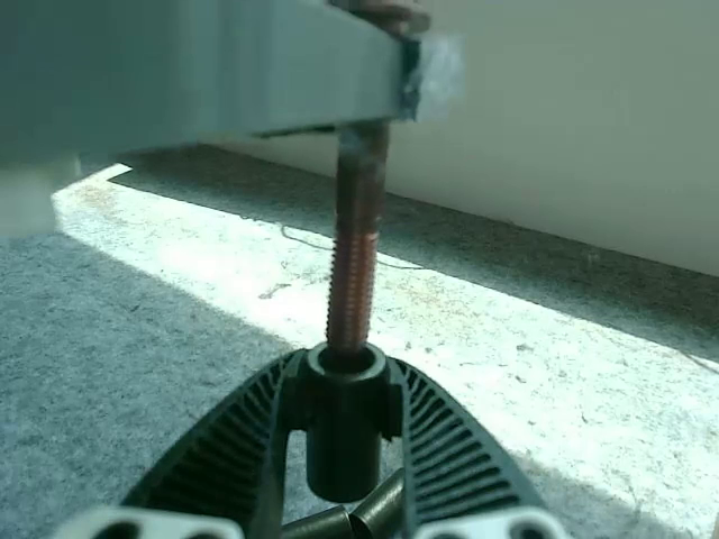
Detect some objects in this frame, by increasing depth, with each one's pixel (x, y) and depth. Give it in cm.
gray metal bar: [79, 75]; 4.5 cm
copper threaded rod: [363, 146]; 9.9 cm

